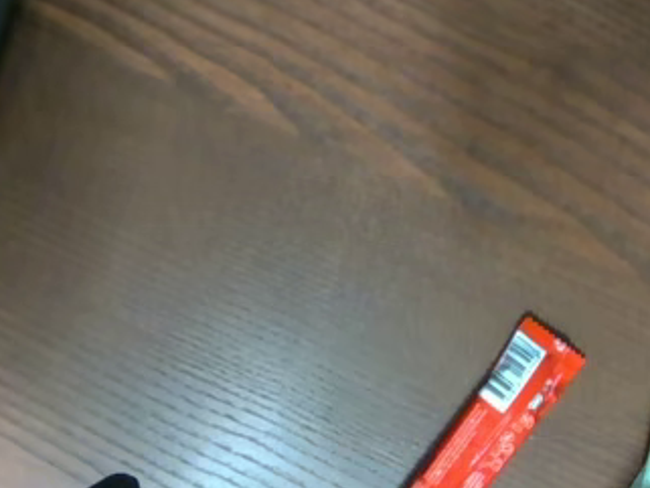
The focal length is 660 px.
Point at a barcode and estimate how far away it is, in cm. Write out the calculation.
Position in the image: (521, 355)
Edges: (490, 401), (532, 341)
Apparent span = √((532 − 490)² + (401 − 341)²) = 73 px
Actual span ≈ 3.1 cm
Distance from the camera = focal length × actual span / apparent span = 660 × 3.1 / 73 = 28.0 cm
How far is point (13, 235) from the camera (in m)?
0.290
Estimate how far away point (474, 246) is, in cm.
28.9
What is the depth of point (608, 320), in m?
0.290
